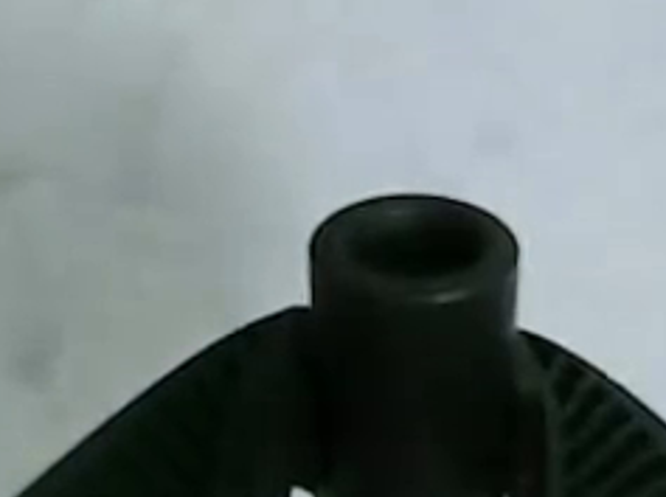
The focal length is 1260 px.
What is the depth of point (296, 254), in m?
0.196
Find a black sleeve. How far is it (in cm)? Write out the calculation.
Location: (414, 445)
Endpoints: (319, 401), (525, 404)
Size in the image = sqrt((525 - 319)**2 + (404 - 401)**2) = 206 px
Actual size ~ 2.1 cm
Depth = focal length * actual size / size in the image = 1260 * 2.1 / 206 = 12.8 cm
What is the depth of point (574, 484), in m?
0.108
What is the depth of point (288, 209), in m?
0.198
